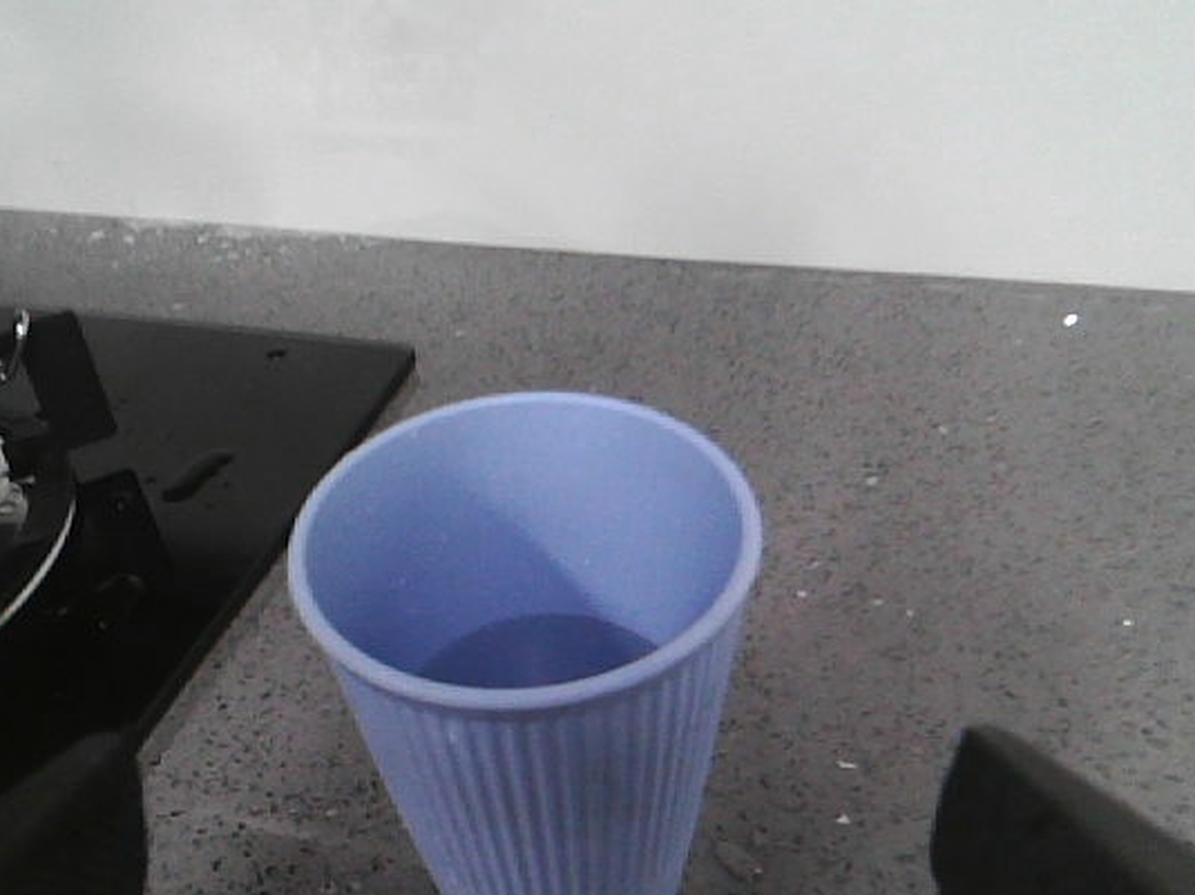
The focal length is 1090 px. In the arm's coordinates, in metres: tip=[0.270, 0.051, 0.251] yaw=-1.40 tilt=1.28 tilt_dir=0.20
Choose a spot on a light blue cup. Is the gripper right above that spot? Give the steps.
Light blue cup: pixel (528, 568)
Where the gripper would land: below the image
Error right in the image ≈ -0.011 m
Error up in the image ≈ 0.107 m
Image right, in the arm's axes = (cos(yaw), sin(yaw)) = (cos(-1.40), sin(-1.40)) = (0.170, -0.985)
Image up, in the arm's axes = (-sin(yaw), cos(yaw)) = (0.985, 0.170)
Move = error right × image right + error up × image up = -0.011 × (0.170, -0.985) + 0.107 × (0.985, 0.170) = (0.104, 0.029) m
Target = tip + move = (0.270, 0.051) + (0.104, 0.029) = (0.374, 0.080) m
Distance to move = √(0.104² + 0.029²) = 0.108 m
Lined up (within 0.02 m)? 0.108 ≥ 0.02, so no
